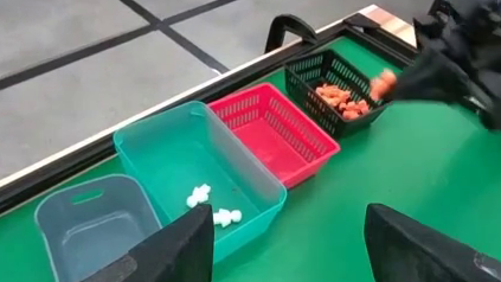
(1) lateral offset of the teal bin near (181, 152) from the gripper fingers?
Solution: 11.0 centimetres left
(2) gripper pushed 19 centimetres where it points... still short of the teal bin near (181, 152)? Write 1 for yes and 0 for no.
Solution: 1
(3) Is the grey bin near (97, 217) inside 60 centimetres of the manipulator's finger tips? Write 1 for yes and 0 for no.
Solution: 1
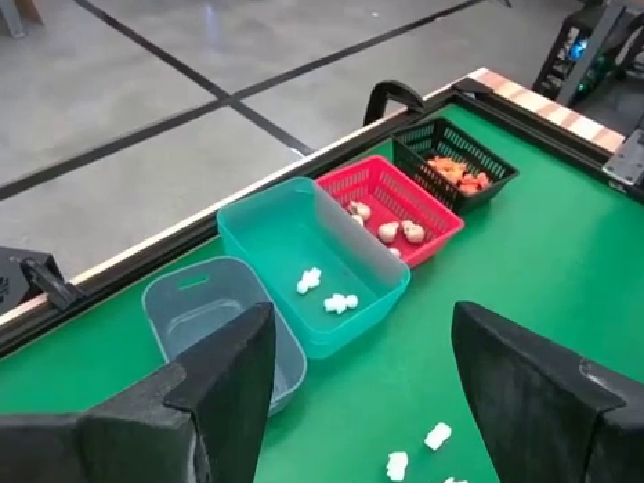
(4) lateral offset of the grey bin near (195, 298) from the gripper fingers?
Solution: 13.9 centimetres left
(5) gripper pushed 60 centimetres where it points... still short of the grey bin near (195, 298)? Write 1 for yes and 0 for no.
Solution: 0
(6) Is the teal bin near (289, 233) inside 100 centimetres of the manipulator's finger tips? Write 1 for yes and 0 for no.
Solution: 1
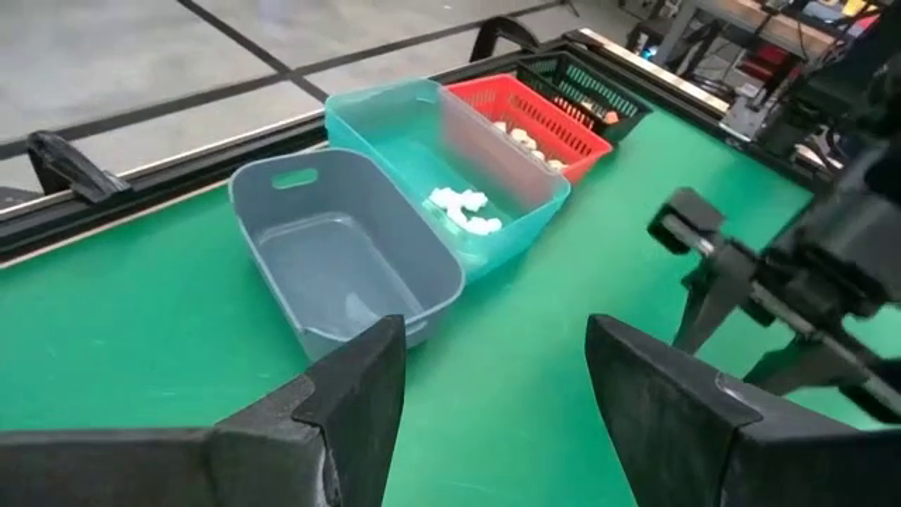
(7) lateral offset of the teal bin near (401, 121) from the gripper fingers?
Solution: 6.4 centimetres left
(8) gripper pushed 60 centimetres where it points... still short of the teal bin near (401, 121)? Write 1 for yes and 0 for no.
Solution: 0
(9) Is the grey bin near (358, 265) inside 12 centimetres of the manipulator's finger tips? Write 1 for yes and 0 for no.
Solution: 0
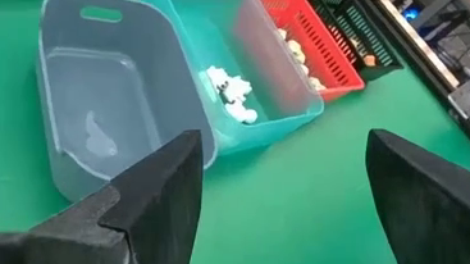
(10) lateral offset of the grey bin near (117, 85) from the gripper fingers?
Solution: 12.0 centimetres left
(11) gripper pushed 10 centimetres where it points... still short of the grey bin near (117, 85)? Write 1 for yes and 0 for no.
Solution: 1
